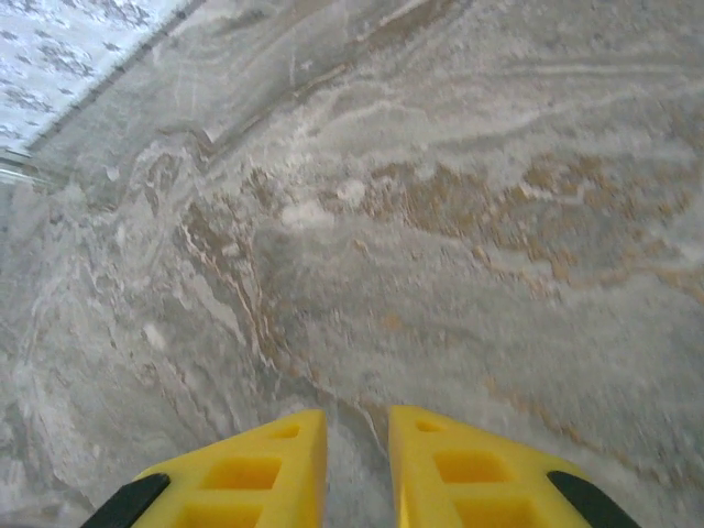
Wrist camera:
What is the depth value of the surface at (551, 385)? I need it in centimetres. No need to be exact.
The camera is 14 centimetres from the surface at (551, 385).

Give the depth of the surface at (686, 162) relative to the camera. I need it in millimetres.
Looks like 124 millimetres.

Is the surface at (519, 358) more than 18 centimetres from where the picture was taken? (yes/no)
no

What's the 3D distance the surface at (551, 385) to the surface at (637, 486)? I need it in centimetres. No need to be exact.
Close to 3 centimetres.

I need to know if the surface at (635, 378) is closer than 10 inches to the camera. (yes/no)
yes

